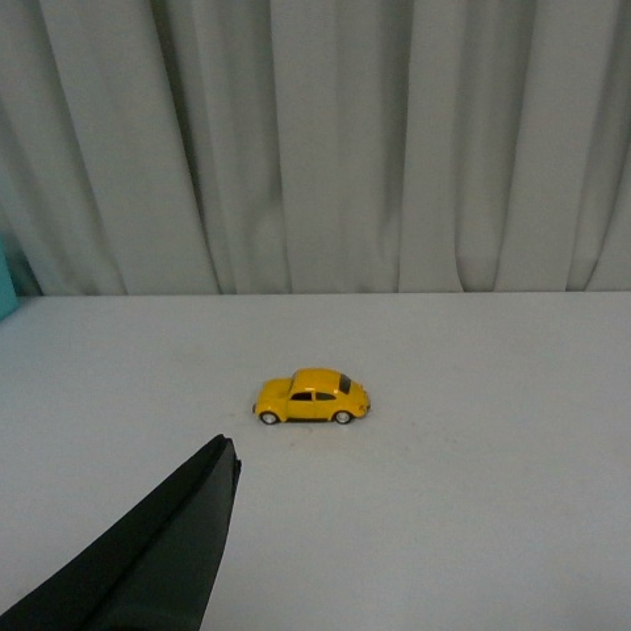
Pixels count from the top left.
### Do you know how wide the toy located at (318, 393) is (millimetres)? Answer in a sentence.
A grasp on the toy located at (318, 393) requires a jaw opening of about 46 millimetres.

### How far is the toy located at (318, 393) from where the picture was taken (millimetres)? Answer in a sentence.
Measured from the camera, the toy located at (318, 393) is 460 millimetres away.

### Quick question, how long is the toy located at (318, 393) (millimetres)? Answer in a sentence.
In the real world, the longest dimension of the toy located at (318, 393) is about 97 millimetres.

